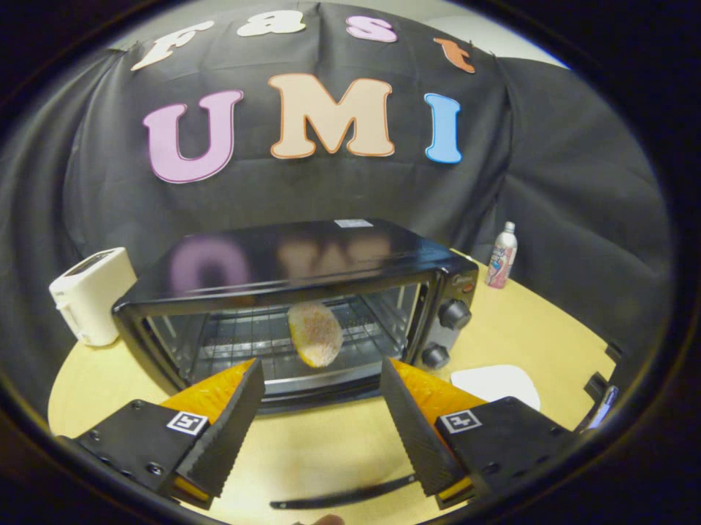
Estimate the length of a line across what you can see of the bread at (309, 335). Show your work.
Physical size ≈ 5.1 cm
Endpoints: (291, 338), (342, 330)
Size in pixels = √((342 - 291)² + (338 - 330)²) = 52 px
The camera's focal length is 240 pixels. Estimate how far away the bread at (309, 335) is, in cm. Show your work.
Distance = focal length · physical size / size in pixels = 240 · 5.1 / 52 = 23.5 cm
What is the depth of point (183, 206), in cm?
56.0
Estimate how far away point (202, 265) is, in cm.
20.2
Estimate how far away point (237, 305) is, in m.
0.15
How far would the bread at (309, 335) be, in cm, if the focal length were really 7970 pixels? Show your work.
Distance = focal length · physical size / size in pixels = 7970 · 5.1 / 52 = 781.7 cm
